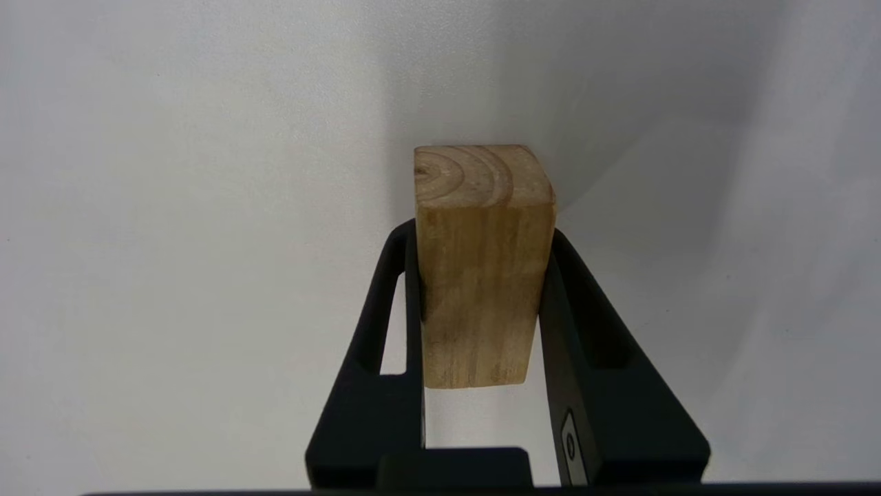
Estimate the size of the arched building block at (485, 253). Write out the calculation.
Physical size: about 6.3 cm
Edge pixels: (483, 145), (489, 385)
Apparent size = sqrt((489 - 483)^2 + (385 - 145)^2) = 240 px
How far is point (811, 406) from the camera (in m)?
0.148
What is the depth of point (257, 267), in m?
0.151
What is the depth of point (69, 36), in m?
0.116
